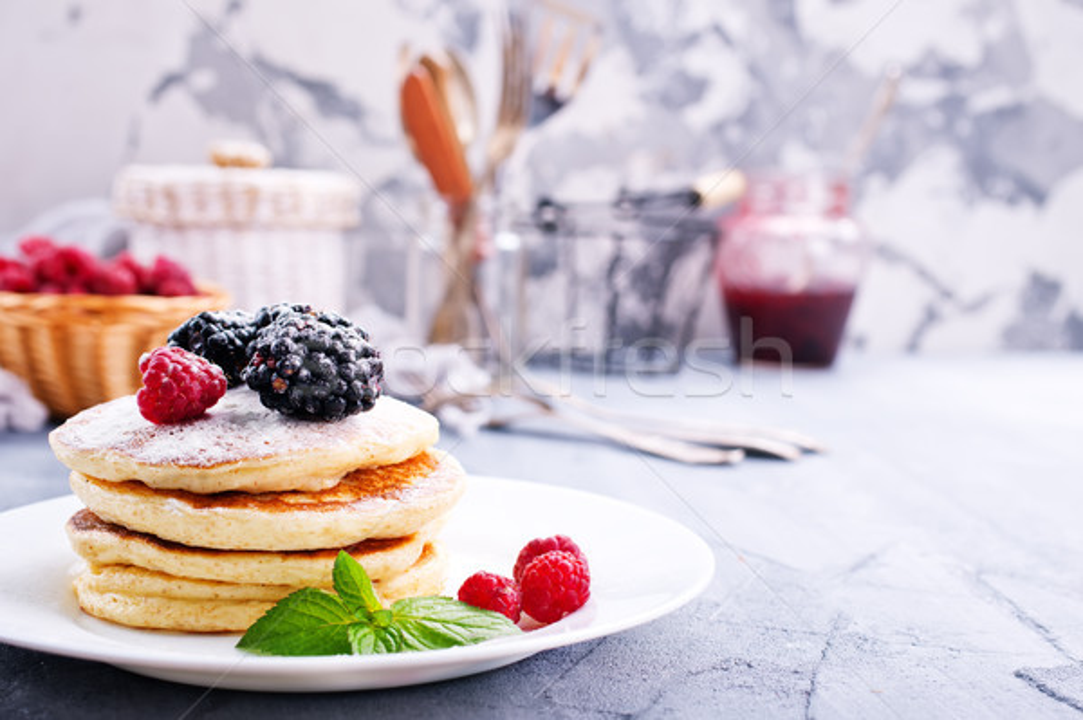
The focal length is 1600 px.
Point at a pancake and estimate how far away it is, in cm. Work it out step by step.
Position in the image: (287, 511)
Edge pixels: (96, 515), (464, 489)
Apparent span = √((464 − 96)² + (515 − 489)²) = 369 px
Actual span ≈ 9.0 cm
Distance = focal length × actual span / apparent span = 1600 × 9.0 / 369 = 39.0 cm
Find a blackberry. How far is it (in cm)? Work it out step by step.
Position in the image: (313, 365)
Edge pixels: (253, 341), (379, 390)
Apparent span = √((379 − 253)² + (390 − 341)²) = 135 px
Actual span ≈ 3.4 cm
Distance = focal length × actual span / apparent span = 1600 × 3.4 / 135 = 40.3 cm
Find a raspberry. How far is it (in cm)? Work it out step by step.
Position in the image: (177, 385)
Edge pixels: (136, 394), (224, 379)
Apparent span = √((224 − 136)² + (394 − 379)²) = 89 px
Actual span ≈ 2.2 cm
Distance = focal length × actual span / apparent span = 1600 × 2.2 / 89 = 39.6 cm
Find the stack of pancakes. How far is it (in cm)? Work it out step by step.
Position in the image: (251, 507)
Edge pixels: (67, 526), (461, 493)
Apparent span = √((461 − 67)² + (526 − 493)²) = 395 px
Actual span ≈ 9.7 cm
Distance = focal length × actual span / apparent span = 1600 × 9.7 / 395 = 39.3 cm
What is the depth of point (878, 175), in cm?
98.4
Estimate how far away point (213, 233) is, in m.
0.77
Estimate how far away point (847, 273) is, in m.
0.87
